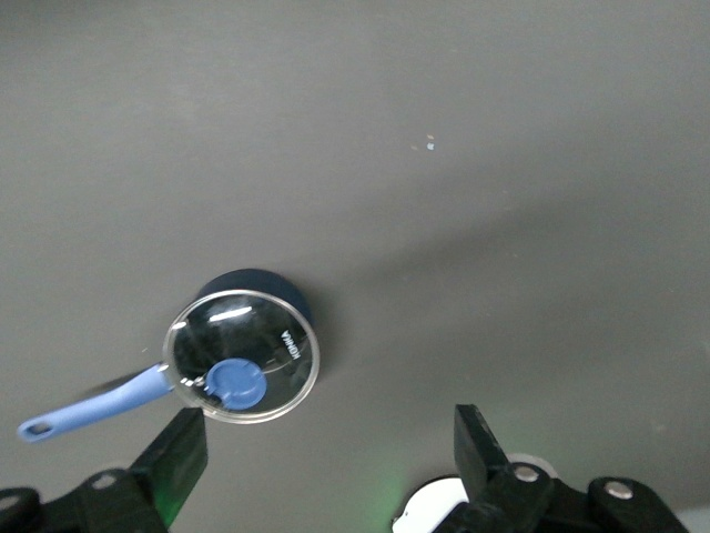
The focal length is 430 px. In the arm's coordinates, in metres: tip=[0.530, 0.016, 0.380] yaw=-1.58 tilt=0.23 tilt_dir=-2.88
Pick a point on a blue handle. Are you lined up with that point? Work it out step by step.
Blue handle: at (149, 385)
Where the gripper would land: (329, 227)
Offset right in the picture ≈ -0.220 m
Offset up in the picture ≈ -0.169 m
Picture right, in the arm's axes = (cos(yaw), sin(yaw)) = (cos(-1.58), sin(-1.58)) = (-0.009, -1.000)
Picture up, in the arm's axes = (-sin(yaw), cos(yaw)) = (1.000, -0.009)
Move = offset right × picture right + offset up × picture up = -0.220 × (-0.009, -1.000) + (-0.169) × (1.000, -0.009) = (-0.167, 0.222) m
New position = tip + move = (0.530, 0.016) + (-0.167, 0.222) = (0.363, 0.238) m
Distance to move = √((-0.167)² + 0.222²) = 0.278 m
Lined up (within 0.02 m)? 0.278 ≥ 0.02, so no
